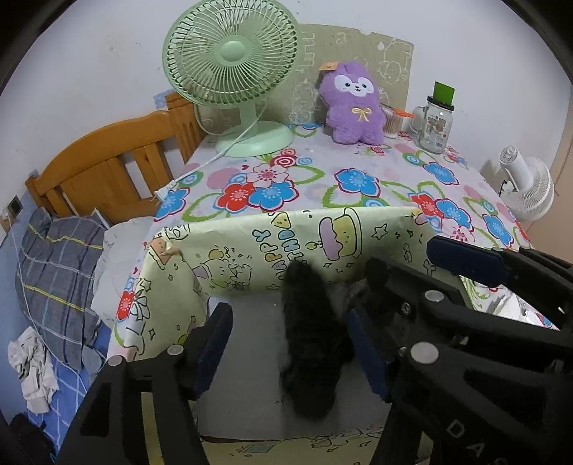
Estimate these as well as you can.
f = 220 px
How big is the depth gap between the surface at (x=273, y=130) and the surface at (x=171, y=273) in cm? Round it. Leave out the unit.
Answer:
29
